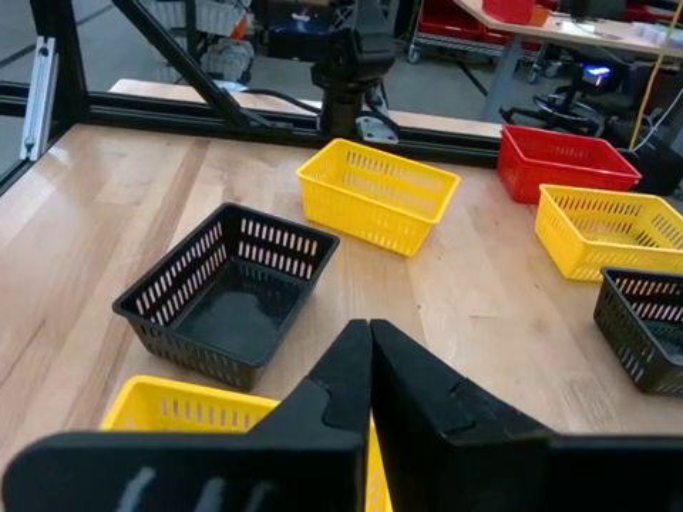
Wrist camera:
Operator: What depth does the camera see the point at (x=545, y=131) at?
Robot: Estimated at 25 in.
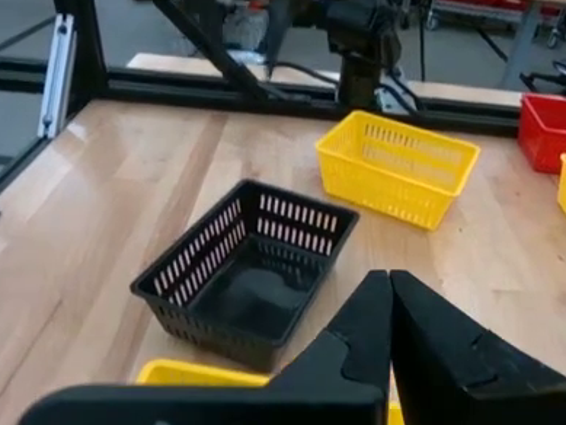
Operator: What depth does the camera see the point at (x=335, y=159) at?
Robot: Estimated at 18 in.
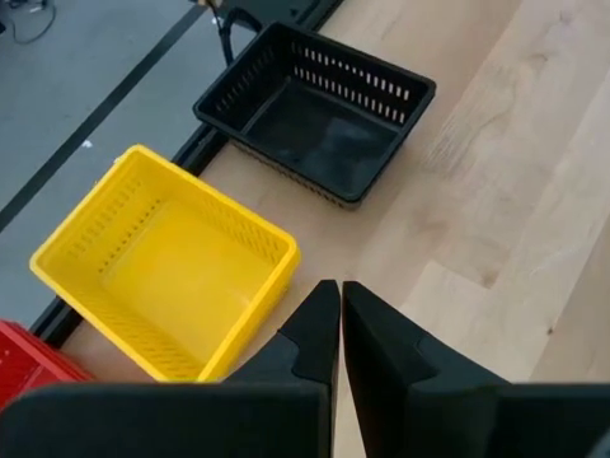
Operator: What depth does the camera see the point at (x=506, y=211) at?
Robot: Estimated at 12 in.
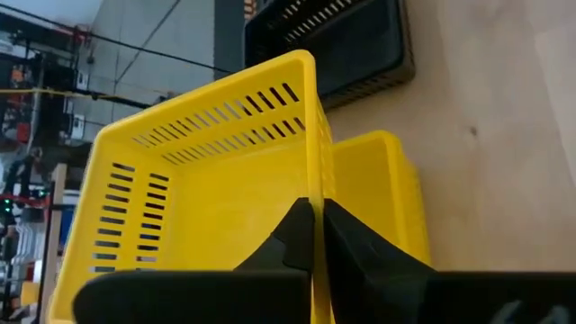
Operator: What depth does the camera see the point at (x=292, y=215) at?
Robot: Estimated at 4 in.
